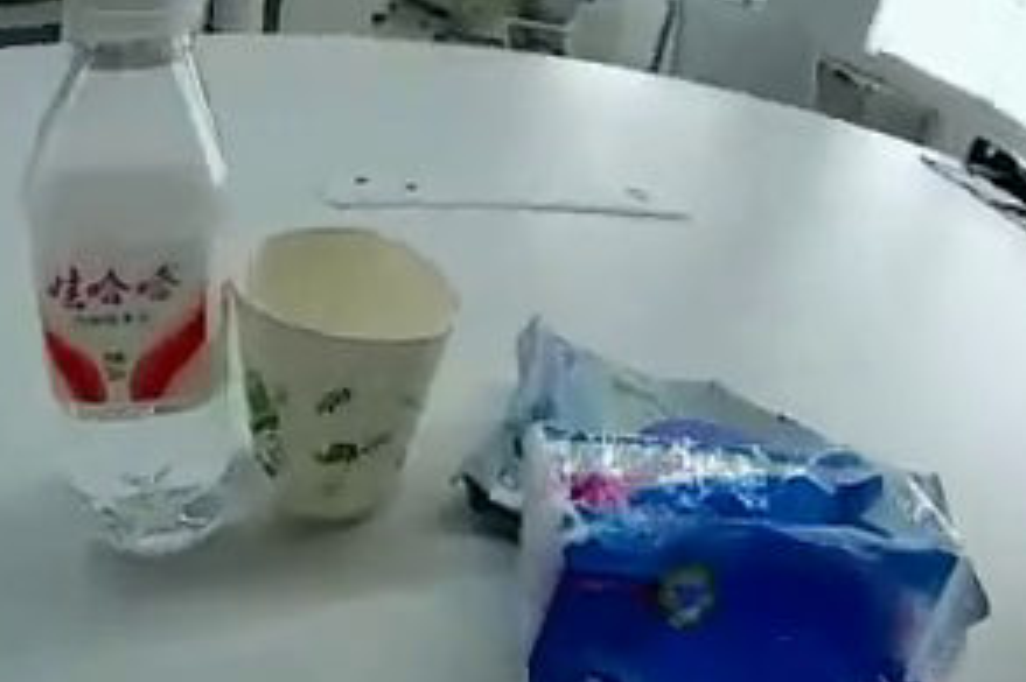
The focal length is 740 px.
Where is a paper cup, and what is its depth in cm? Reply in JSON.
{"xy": [362, 347], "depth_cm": 19.4}
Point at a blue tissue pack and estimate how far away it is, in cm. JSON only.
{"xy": [737, 603], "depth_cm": 20.6}
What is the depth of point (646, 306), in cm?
42.2
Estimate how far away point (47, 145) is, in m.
0.14
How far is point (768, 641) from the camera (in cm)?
20.4
